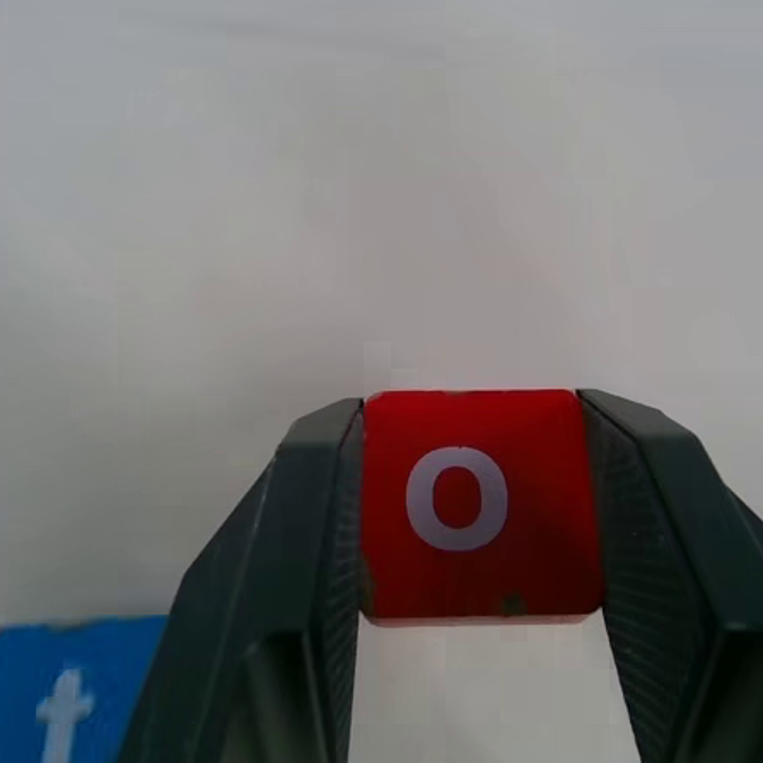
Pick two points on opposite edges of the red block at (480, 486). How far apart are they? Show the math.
True size ≈ 3.1 cm
Edges: (478, 393), (483, 615)
Size in the image = √((483 − 478)² + (615 − 393)²) = 222 px
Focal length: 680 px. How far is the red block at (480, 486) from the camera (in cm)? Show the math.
Depth = focal length × true size ÷ size in the image = 680 × 3.1 ÷ 222 = 9.5 cm
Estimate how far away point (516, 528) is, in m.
0.092
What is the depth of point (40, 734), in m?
0.101
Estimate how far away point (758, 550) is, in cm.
6.3
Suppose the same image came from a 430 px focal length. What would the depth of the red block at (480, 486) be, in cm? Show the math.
Depth = focal length × true size ÷ size in the image = 430 × 3.1 ÷ 222 = 6.0 cm
